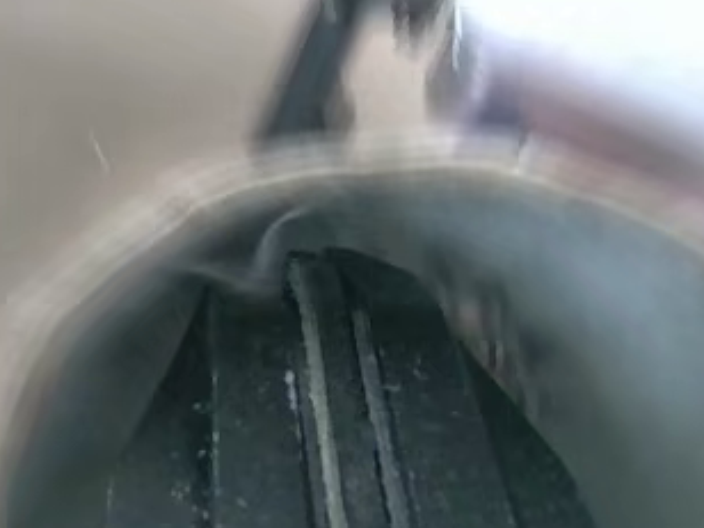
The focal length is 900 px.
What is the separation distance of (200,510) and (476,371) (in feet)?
0.08

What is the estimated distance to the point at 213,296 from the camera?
0.08 metres

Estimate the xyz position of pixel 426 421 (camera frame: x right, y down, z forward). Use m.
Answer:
(0.005, 0.011, 0.067)

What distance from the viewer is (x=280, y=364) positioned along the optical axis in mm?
69

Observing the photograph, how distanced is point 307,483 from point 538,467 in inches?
0.66

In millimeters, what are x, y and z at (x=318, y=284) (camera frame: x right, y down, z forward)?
(-3, 2, 78)

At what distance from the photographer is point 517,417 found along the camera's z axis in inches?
2.75

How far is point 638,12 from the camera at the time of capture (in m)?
0.07

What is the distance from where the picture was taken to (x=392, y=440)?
65 mm

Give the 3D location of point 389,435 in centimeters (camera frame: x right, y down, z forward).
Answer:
(0.2, 1.2, 6.6)

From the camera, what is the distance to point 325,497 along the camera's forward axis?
2.39 inches

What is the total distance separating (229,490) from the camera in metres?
0.06

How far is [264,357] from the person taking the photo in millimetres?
70

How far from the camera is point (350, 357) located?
2.79 inches
